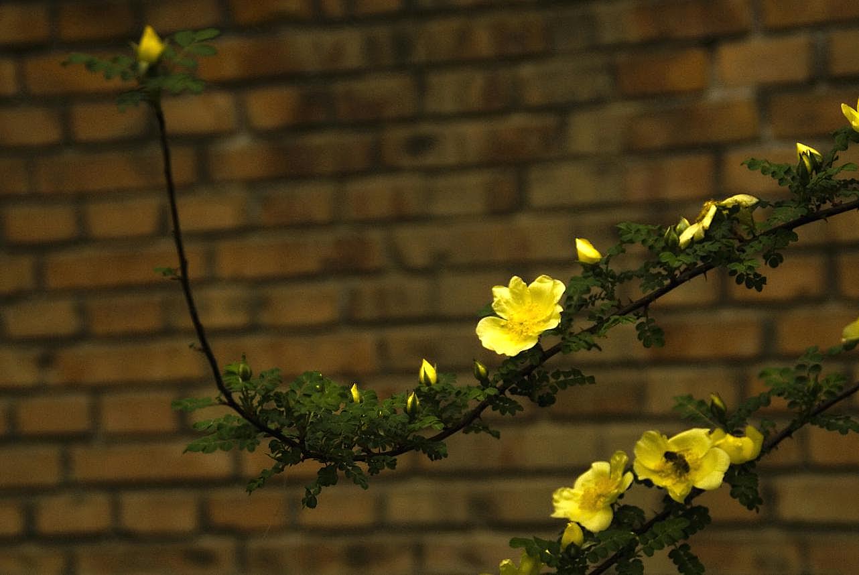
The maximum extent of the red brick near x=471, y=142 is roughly 23 centimetres.
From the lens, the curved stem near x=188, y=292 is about 98 centimetres away.
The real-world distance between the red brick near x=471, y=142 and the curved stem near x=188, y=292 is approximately 110 centimetres.
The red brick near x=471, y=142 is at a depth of 204 centimetres.
